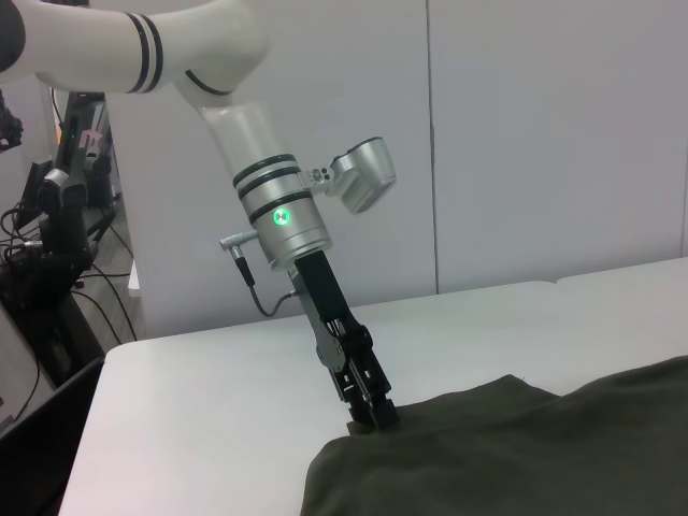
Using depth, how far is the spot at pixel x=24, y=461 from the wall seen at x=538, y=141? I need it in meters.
Approximately 0.730 m
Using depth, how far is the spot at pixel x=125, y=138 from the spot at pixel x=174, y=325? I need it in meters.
Approximately 0.253 m
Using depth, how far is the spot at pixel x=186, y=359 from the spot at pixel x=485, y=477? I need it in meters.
Approximately 0.405 m
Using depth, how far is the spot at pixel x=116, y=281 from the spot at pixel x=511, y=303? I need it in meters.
Approximately 1.728 m
